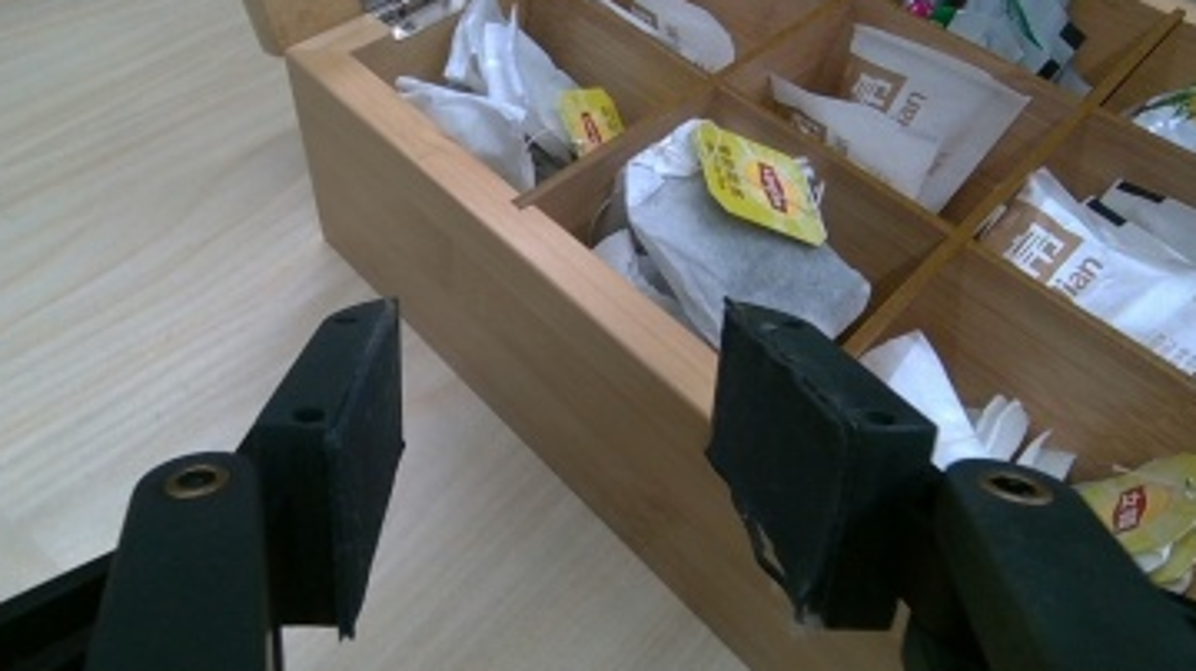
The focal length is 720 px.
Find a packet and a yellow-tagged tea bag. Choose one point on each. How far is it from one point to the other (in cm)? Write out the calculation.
Packet: at (938, 97), depth: about 20.7 cm
Yellow-tagged tea bag: at (759, 184), depth: about 15.9 cm
Gap across the image: about 7.7 cm
Depth gap = 20.7 - 15.9 = 4.8 cm
Straight-line distance = sqrt(gap across the image^2 + depth gap^2) = sqrt(7.7^2 + 4.8^2) = 9.1 cm
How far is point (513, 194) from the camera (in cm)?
16.2
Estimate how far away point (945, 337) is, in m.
0.174
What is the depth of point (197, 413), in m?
0.209
